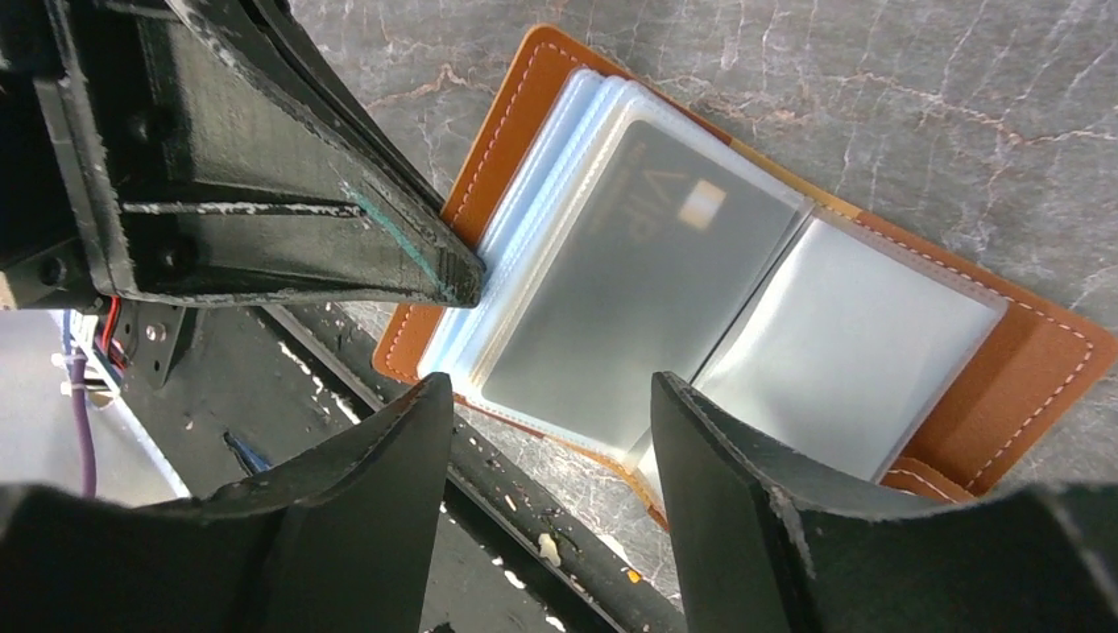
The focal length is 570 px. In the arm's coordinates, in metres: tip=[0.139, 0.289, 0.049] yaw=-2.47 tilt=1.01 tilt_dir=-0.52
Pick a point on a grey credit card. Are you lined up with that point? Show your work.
Grey credit card: pixel (620, 292)
Going straight down, the gripper lands at: (566, 381)
Gap right in the picture: about 0.017 m
Gap up in the picture: about 0.023 m
Picture right, in the arm's axes = (cos(yaw), sin(yaw)) = (cos(-2.47), sin(-2.47)) = (-0.783, -0.622)
Picture up, in the arm's axes = (-sin(yaw), cos(yaw)) = (0.622, -0.783)
Move = gap right * picture right + gap up * picture up = 0.017 * (-0.783, -0.622) + 0.023 * (0.622, -0.783) = (0.001, -0.029) m
Goal = tip + move = (0.139, 0.289) + (0.001, -0.029) = (0.140, 0.260) m
Length of the move = sqrt(0.001^2 + (-0.029)^2) = 0.029 m
Lined up (within 0.02 m)? 0.029 >= 0.02, so no
